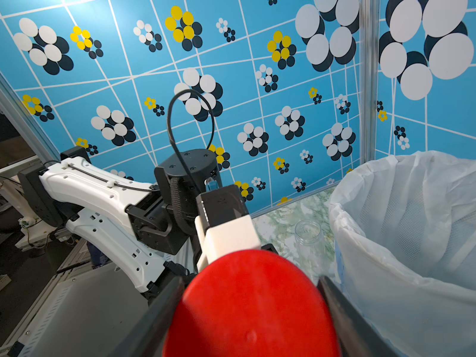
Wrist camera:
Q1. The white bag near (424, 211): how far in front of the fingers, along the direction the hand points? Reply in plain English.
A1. Roughly 22.0 centimeters ahead of the tips.

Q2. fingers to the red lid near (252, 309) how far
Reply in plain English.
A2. approx 2.2 centimeters

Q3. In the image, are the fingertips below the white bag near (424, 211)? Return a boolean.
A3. True.

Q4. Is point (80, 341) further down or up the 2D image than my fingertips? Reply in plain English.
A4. In the 2D image, point (80, 341) appears further down.

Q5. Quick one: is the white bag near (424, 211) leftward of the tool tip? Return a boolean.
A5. False

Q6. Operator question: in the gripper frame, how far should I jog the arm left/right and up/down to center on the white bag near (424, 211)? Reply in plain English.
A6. Move 30.6 centimeters to the right and 11.8 centimeters down.

